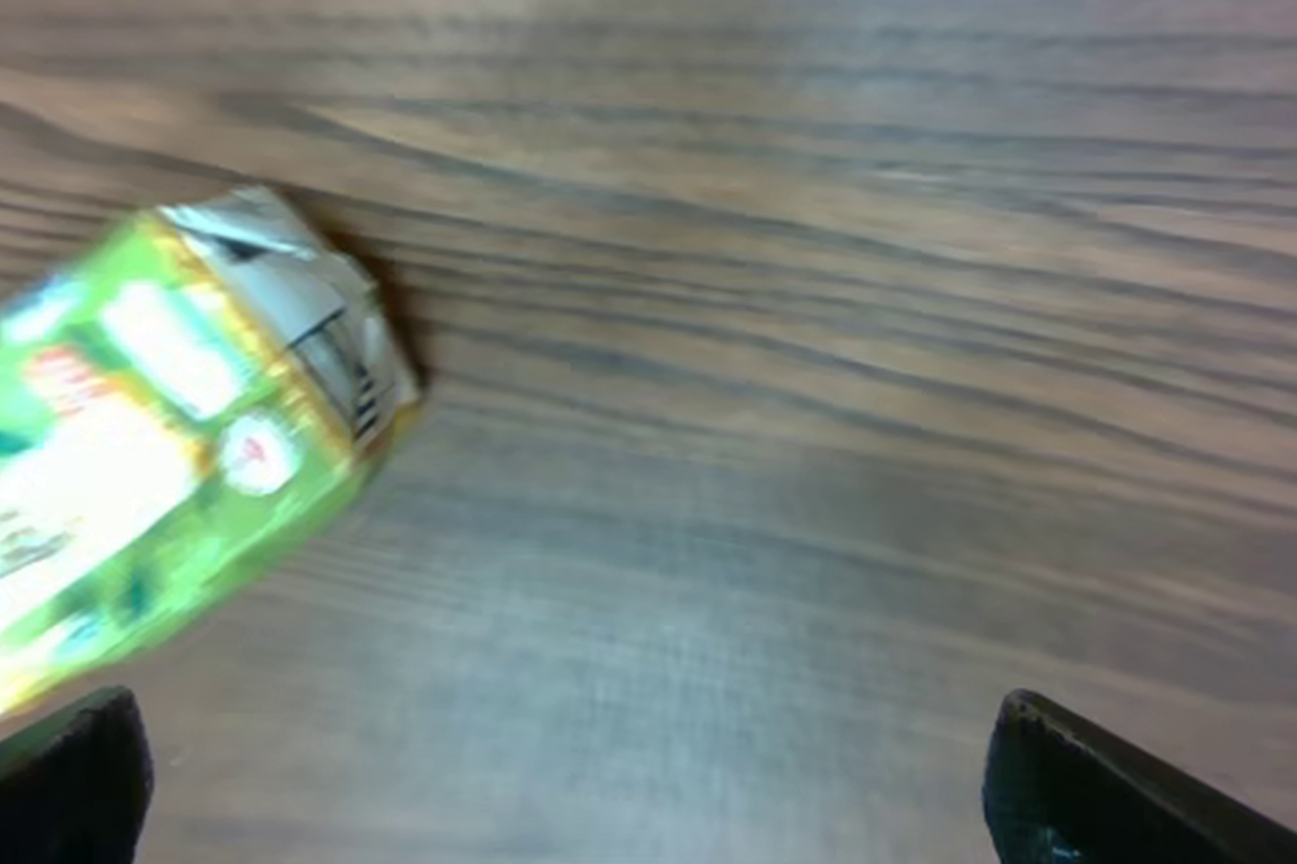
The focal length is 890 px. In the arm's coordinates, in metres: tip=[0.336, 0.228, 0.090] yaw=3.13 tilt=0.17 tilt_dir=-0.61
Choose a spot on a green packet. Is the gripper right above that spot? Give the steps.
Green packet: at (152, 426)
Going straight down, the gripper lands at: (629, 443)
Gap right in the picture ≈ -0.078 m
Gap up in the picture ≈ 0.012 m
Picture right, in the arm's axes = (cos(yaw), sin(yaw)) = (cos(3.13), sin(3.13)) = (-1.000, 0.012)
Picture up, in the arm's axes = (-sin(yaw), cos(yaw)) = (-0.012, -1.000)
Move = gap right · picture right + gap up · picture up = -0.078 · (-1.000, 0.012) + 0.012 · (-0.012, -1.000) = (0.078, -0.013) m
Goal = tip + move = (0.336, 0.228) + (0.078, -0.013) = (0.414, 0.215) m
Distance to move = √(0.078² + (-0.013)²) = 0.079 m
Lined up (within 0.02 m)? 0.079 ≥ 0.02, so no
